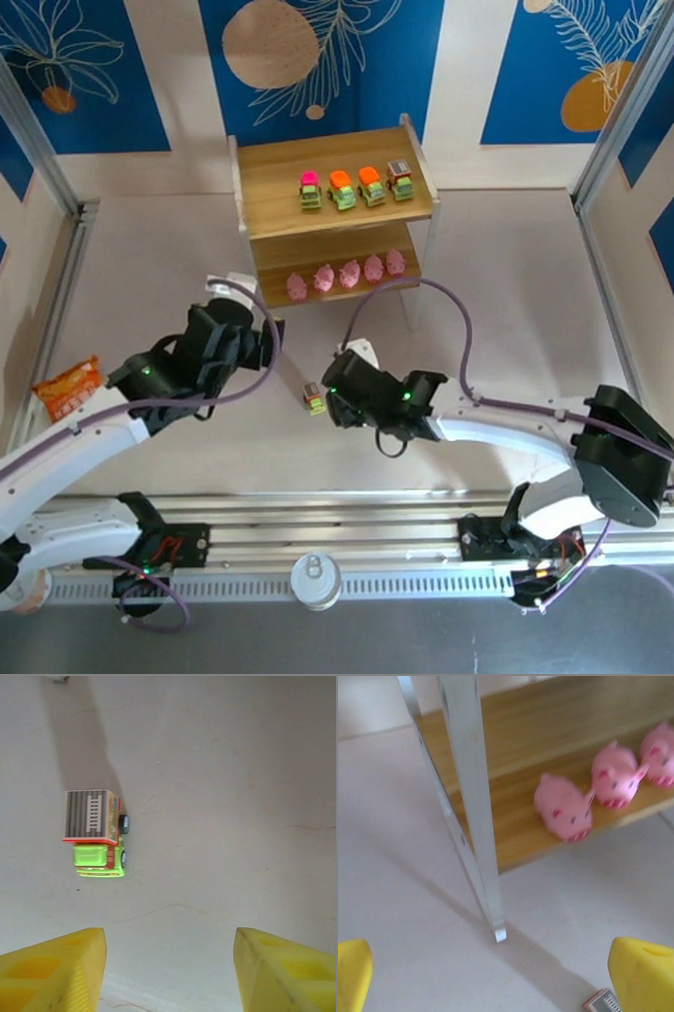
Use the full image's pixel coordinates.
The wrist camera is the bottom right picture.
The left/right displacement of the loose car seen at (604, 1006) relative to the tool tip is 10.4 centimetres to the right.
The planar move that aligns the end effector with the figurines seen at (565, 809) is 4.9 centimetres to the right and 1.6 centimetres up.
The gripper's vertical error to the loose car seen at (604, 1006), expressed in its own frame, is 16.2 centimetres down.
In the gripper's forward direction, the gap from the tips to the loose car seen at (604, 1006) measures 9.4 centimetres.
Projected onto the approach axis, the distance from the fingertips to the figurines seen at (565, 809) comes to 10.3 centimetres.
